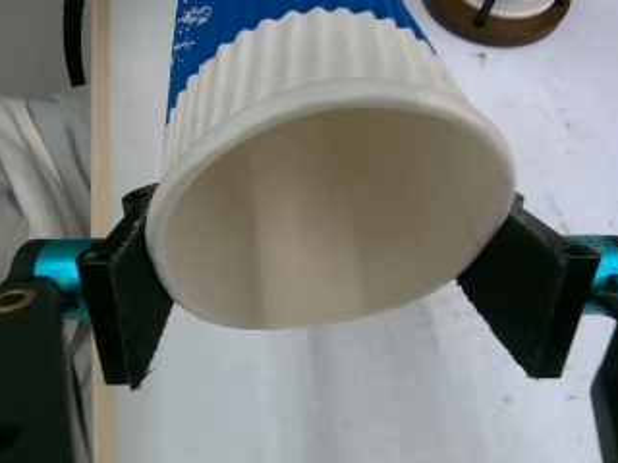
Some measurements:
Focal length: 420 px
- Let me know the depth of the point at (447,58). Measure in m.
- about 0.299 m
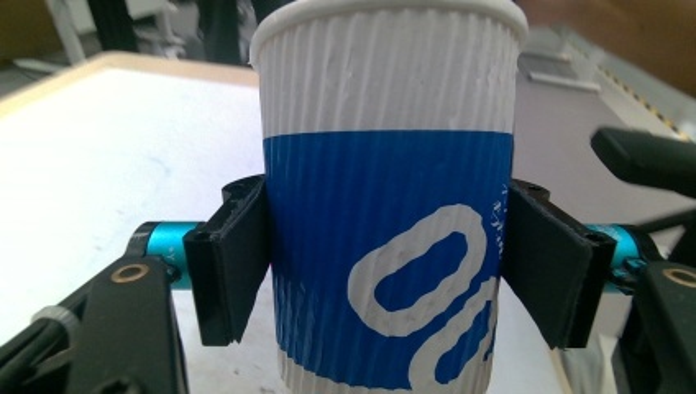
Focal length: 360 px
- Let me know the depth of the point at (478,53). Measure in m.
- about 0.068 m
